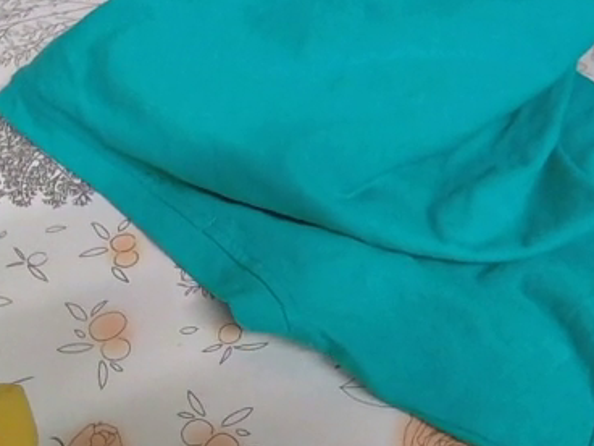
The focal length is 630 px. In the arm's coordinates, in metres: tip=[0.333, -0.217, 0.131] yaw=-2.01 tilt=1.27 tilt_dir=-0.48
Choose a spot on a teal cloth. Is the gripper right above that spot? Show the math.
Teal cloth: at (336, 105)
Spot straight below the gripper: below the picture
Offset right in the picture ≈ 0.009 m
Offset up in the picture ≈ 0.172 m
Picture right, in the arm's axes = (cos(yaw), sin(yaw)) = (cos(-2.01), sin(-2.01)) = (-0.425, -0.905)
Picture up, in the arm's axes = (-sin(yaw), cos(yaw)) = (0.905, -0.425)
Move = offset right × picture right + offset up × picture up = 0.009 × (-0.425, -0.905) + 0.172 × (0.905, -0.425) = (0.152, -0.081) m
New position = tip + move = (0.333, -0.217) + (0.152, -0.081) = (0.485, -0.298) m
Distance to move = √(0.152² + (-0.081)²) = 0.172 m
Lined up (within 0.02 m)? 0.172 ≥ 0.02, so no
